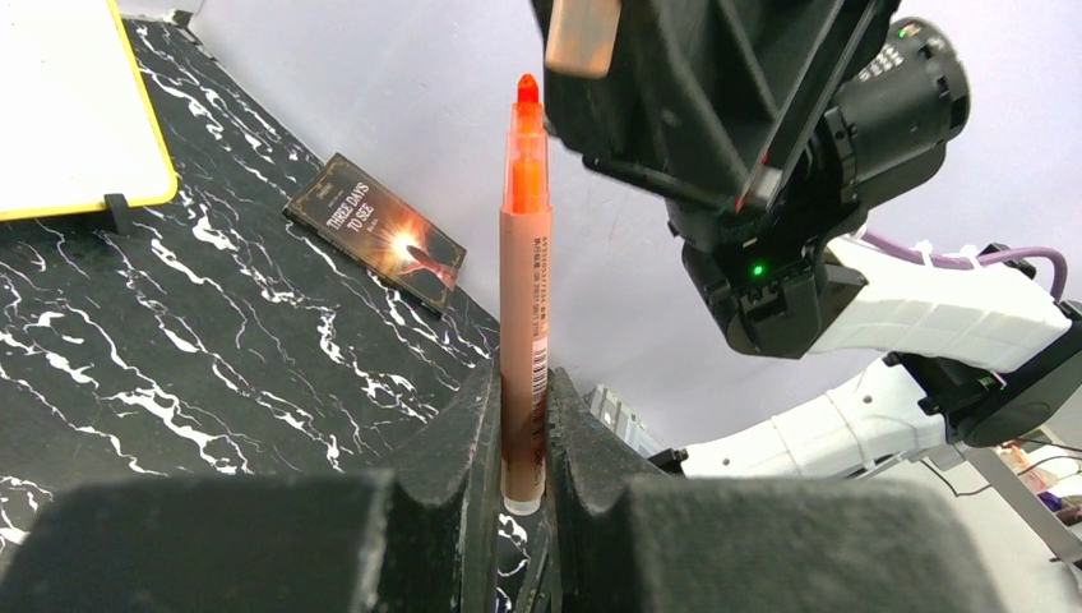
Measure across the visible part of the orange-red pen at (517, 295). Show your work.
True size ≈ 1.0 cm
Edge pixels: (500, 295), (549, 295)
Size in pixels = 549 − 500 = 49 px
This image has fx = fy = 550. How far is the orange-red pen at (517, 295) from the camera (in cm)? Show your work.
Distance = focal length × true size ÷ size in pixels = 550 × 1.0 ÷ 49 = 11.2 cm
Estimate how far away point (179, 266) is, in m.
0.45
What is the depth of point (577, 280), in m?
0.74
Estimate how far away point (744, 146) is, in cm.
14.4
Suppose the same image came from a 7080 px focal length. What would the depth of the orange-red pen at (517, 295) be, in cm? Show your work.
Distance = focal length × true size ÷ size in pixels = 7080 × 1.0 ÷ 49 = 144.5 cm
